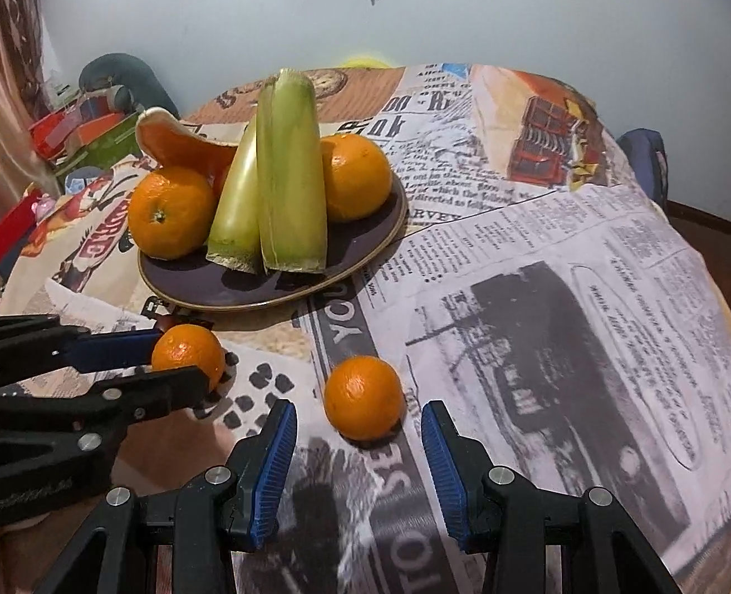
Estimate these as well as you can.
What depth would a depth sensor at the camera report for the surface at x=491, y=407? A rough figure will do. 14 cm
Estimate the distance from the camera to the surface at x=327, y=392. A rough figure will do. 13 cm
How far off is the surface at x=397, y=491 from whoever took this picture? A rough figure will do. 12 cm
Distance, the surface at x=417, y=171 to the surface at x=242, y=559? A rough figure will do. 28 cm
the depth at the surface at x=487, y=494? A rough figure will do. 7 cm
